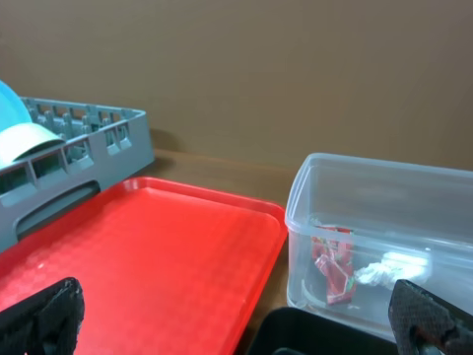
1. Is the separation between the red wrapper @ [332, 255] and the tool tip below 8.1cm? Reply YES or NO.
NO
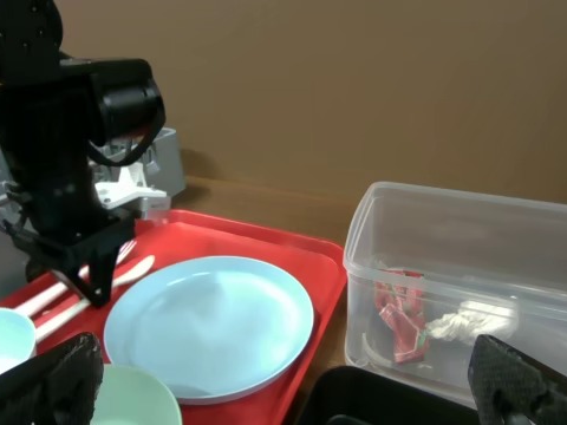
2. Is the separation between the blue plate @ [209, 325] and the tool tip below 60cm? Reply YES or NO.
YES
